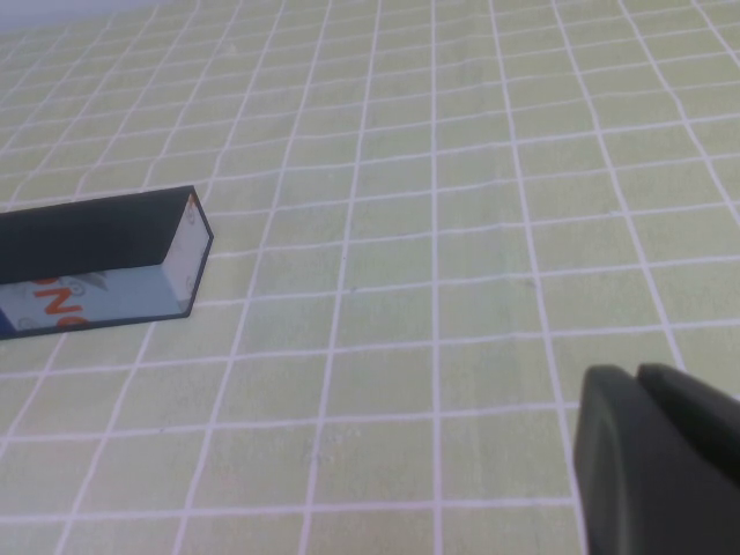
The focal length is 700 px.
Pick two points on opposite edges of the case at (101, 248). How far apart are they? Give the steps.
True size ≈ 7.2 cm
Edges: (96, 199), (111, 325)
Size in pixels = √((111 - 96)² + (325 - 199)²) = 127 px
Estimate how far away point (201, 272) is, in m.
0.401
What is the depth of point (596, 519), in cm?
6.5
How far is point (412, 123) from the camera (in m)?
0.497
